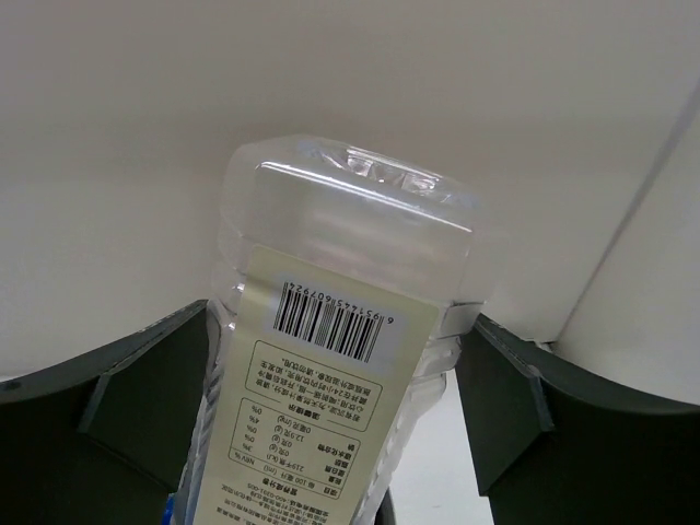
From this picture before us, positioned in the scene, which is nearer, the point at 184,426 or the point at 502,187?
the point at 184,426

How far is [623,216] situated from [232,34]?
0.54 m

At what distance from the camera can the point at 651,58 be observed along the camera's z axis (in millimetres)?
453

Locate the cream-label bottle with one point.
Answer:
(350,252)

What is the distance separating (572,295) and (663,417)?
697mm

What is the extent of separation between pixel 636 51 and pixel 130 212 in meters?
0.58

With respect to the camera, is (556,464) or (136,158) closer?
(556,464)

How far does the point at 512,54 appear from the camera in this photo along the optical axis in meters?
0.43

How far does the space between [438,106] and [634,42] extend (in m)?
0.21

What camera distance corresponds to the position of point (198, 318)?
0.13 metres

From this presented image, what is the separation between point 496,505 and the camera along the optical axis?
104 mm

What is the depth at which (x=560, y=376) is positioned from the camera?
85 millimetres

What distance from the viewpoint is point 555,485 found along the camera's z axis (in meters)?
0.07

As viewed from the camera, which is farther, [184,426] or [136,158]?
[136,158]

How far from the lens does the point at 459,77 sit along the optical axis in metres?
0.44

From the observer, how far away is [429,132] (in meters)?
0.47

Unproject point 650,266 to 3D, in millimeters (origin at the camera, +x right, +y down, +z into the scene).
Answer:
(384, -3, 542)

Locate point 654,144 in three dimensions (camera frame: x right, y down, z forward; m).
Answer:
(0.373, -0.152, 0.519)
